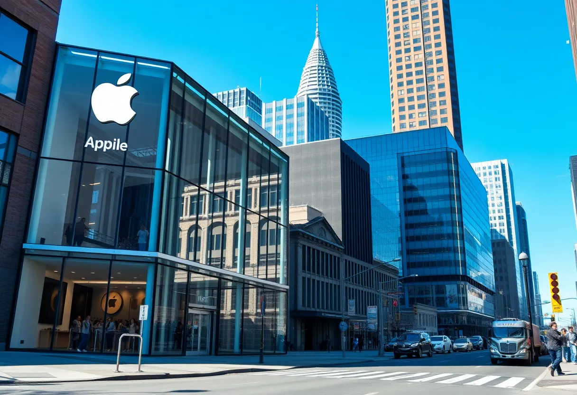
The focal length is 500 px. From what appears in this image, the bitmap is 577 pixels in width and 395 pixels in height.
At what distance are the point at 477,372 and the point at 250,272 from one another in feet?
54.0

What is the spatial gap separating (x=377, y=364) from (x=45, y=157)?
2079cm

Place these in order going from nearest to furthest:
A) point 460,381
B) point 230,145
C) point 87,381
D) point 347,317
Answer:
point 87,381 < point 460,381 < point 230,145 < point 347,317

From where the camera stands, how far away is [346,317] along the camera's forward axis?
6162cm

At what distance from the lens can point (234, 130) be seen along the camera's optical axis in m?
33.8

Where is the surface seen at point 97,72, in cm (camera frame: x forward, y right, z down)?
(2661, -1015, -664)

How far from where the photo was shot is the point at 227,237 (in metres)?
31.1

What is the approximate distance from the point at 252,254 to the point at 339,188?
4257cm

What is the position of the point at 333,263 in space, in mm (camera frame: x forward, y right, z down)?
(64000, 5729, 8396)

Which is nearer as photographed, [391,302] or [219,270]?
[219,270]

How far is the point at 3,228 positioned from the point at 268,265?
17.7m

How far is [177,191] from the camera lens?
27.1 m

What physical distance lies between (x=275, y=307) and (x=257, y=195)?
828 centimetres

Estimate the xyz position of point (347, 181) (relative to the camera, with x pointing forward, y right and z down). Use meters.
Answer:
(77.94, 9.19, -2.55)

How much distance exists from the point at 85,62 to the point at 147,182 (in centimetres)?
738

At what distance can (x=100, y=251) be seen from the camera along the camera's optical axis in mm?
24141

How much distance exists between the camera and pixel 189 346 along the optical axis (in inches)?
1094

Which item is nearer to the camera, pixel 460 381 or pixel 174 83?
pixel 460 381

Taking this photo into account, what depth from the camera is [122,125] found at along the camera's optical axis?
1030 inches

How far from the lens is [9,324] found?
75.3 ft

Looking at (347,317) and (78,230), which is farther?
(347,317)

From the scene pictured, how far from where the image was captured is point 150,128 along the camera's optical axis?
87.1ft

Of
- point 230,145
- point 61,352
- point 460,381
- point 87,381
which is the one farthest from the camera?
point 230,145
